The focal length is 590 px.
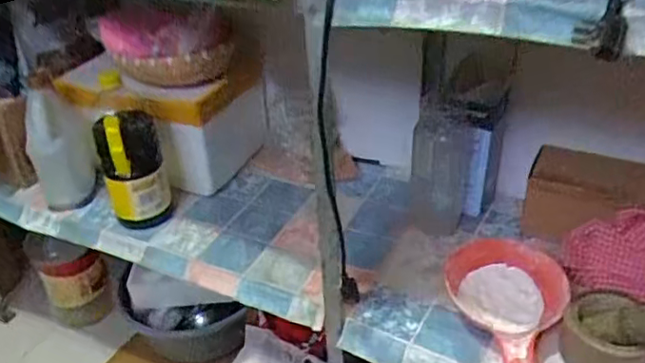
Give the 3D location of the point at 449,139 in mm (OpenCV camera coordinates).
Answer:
(206, -69, 960)

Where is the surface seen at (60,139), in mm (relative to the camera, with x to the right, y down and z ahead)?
(-480, -78, 1082)

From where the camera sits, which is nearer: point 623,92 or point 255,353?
point 623,92

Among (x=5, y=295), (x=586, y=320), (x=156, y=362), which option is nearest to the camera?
(x=586, y=320)

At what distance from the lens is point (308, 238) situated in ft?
3.435

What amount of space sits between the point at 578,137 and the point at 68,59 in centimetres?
99.1

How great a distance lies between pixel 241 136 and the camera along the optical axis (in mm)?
1129

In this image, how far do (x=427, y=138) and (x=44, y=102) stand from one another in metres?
0.678

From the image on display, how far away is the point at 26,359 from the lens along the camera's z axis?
1.538m

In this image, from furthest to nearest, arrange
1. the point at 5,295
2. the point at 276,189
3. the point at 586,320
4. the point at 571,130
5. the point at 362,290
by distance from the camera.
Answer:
the point at 5,295 > the point at 276,189 > the point at 571,130 > the point at 362,290 > the point at 586,320

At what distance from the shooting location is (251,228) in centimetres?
105.2

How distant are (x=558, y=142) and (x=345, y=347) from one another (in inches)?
21.04

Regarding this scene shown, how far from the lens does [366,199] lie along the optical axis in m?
1.123

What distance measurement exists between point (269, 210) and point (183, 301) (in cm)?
34.3

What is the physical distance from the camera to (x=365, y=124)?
1195mm

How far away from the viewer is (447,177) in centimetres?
105.9

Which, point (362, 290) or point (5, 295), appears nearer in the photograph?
point (362, 290)

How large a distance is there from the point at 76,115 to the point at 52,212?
19.4 cm

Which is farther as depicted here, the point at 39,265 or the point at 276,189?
the point at 39,265

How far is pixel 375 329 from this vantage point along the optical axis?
0.859 m

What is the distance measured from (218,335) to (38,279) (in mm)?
480

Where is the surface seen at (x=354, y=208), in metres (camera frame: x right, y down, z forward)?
(0.061, 0.052, 1.124)

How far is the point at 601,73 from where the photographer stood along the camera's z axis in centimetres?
89.9
